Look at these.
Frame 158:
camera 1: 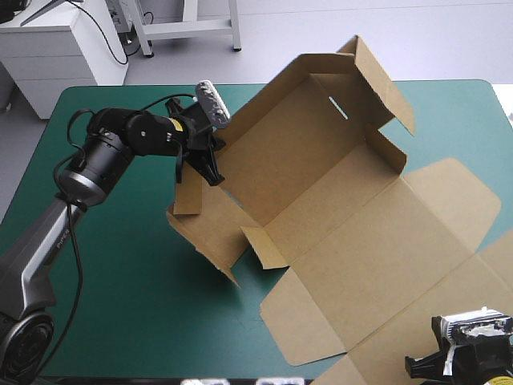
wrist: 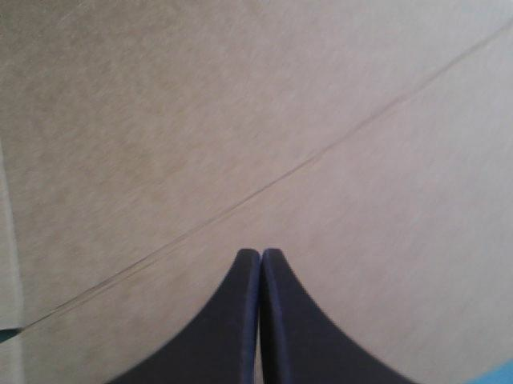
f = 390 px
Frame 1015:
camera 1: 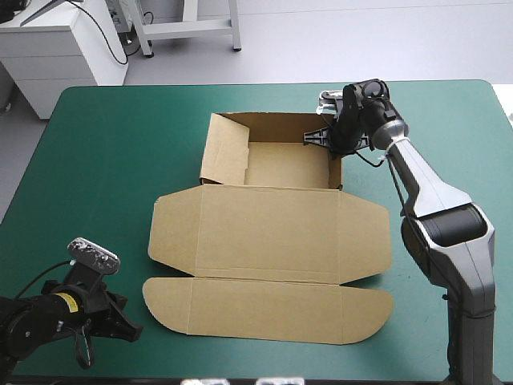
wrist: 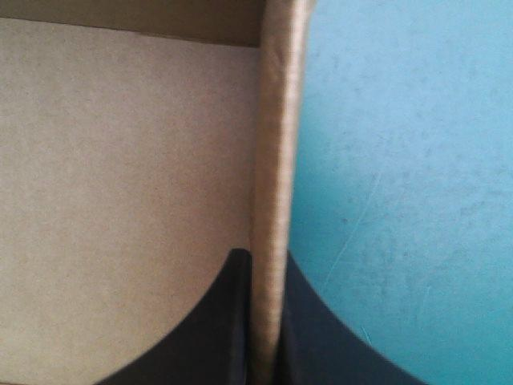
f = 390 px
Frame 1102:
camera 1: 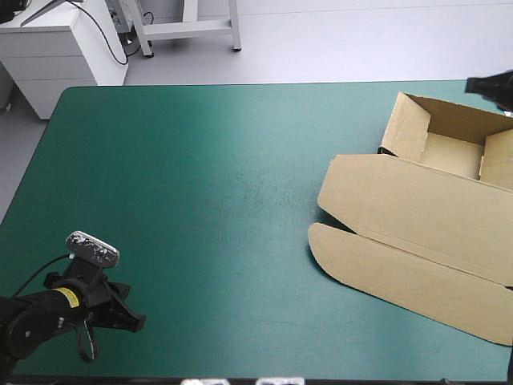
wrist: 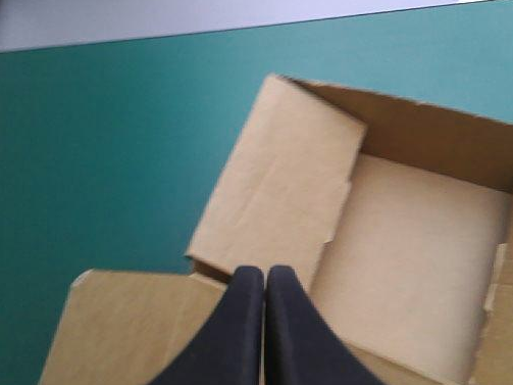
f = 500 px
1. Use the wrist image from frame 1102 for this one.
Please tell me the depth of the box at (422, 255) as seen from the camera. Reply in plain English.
The depth at the box at (422, 255) is 457 mm.
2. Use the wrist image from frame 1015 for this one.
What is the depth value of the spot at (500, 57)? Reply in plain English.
The spot at (500, 57) lies at roughly 167 mm from the camera.
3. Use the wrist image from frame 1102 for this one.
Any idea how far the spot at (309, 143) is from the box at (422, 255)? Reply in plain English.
From the spot at (309, 143) to the box at (422, 255) it is 151 mm.
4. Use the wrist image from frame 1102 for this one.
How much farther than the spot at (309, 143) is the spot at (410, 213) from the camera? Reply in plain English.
Relative to the spot at (309, 143), the spot at (410, 213) is further back by 65 mm.
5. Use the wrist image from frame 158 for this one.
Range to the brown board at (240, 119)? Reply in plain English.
From the lens, the brown board at (240, 119) is about 298 mm away.
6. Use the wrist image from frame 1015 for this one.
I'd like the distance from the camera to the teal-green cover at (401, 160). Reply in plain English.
The camera is separated from the teal-green cover at (401, 160) by 175 mm.
